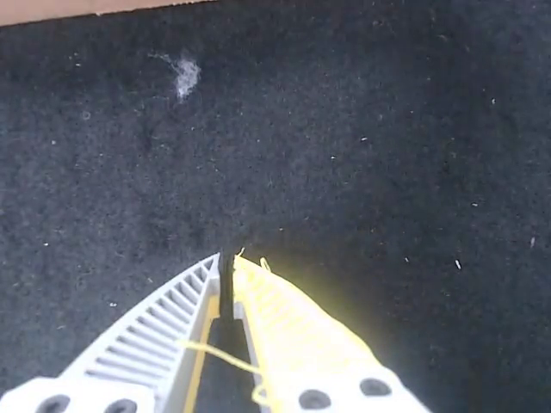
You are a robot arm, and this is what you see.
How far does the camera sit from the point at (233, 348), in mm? ~140 millimeters
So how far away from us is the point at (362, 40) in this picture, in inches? ~6.6 inches
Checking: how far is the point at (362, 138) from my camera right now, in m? ~0.159 meters
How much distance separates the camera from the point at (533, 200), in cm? ~15.1 centimeters
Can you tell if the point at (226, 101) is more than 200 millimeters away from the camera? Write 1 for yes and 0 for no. 0
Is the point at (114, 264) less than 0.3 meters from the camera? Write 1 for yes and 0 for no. 1
